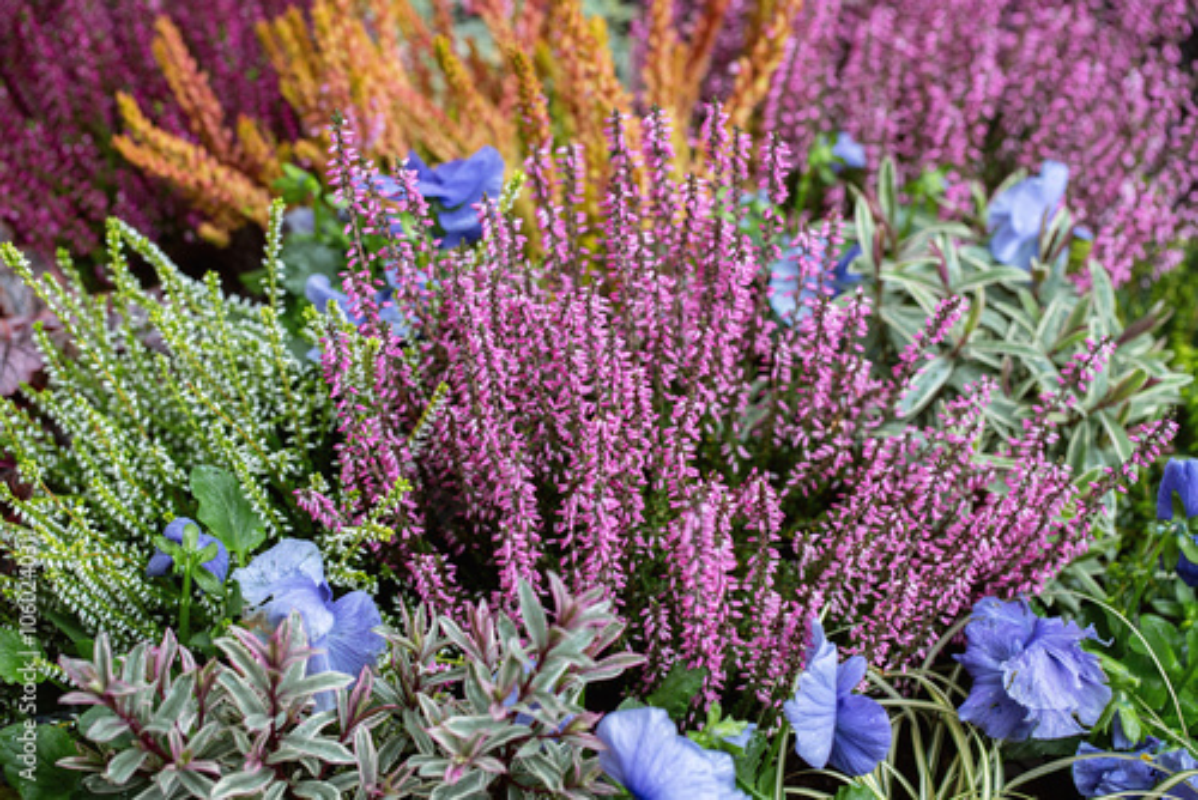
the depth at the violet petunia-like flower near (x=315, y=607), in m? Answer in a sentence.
Seen from the camera, the violet petunia-like flower near (x=315, y=607) lies at a depth of 0.386 metres.
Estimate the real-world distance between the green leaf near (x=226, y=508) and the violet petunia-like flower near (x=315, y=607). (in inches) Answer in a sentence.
As the crow flies, the green leaf near (x=226, y=508) to the violet petunia-like flower near (x=315, y=607) is 2.3 inches.
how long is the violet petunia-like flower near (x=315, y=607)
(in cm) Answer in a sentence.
The longest measurement of the violet petunia-like flower near (x=315, y=607) is around 5.4 centimetres.
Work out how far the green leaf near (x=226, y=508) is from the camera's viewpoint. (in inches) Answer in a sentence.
Relative to the camera, the green leaf near (x=226, y=508) sits at a depth of 16.4 inches.
